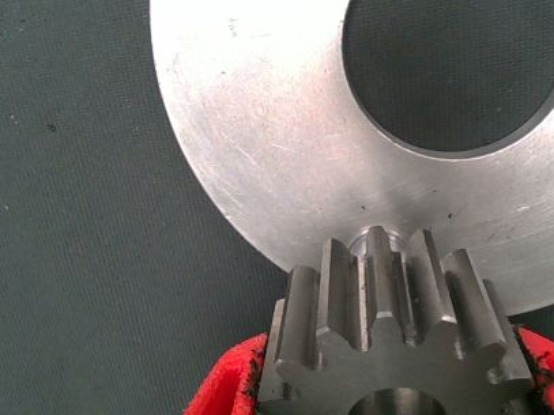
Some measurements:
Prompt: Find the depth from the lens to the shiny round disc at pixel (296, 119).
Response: 4.8 in

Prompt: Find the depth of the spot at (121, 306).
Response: 6.1 in

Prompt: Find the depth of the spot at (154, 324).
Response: 6.1 in

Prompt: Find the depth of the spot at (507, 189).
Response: 4.6 in

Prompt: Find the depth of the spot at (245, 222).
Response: 5.2 in

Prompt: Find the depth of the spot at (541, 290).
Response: 4.9 in

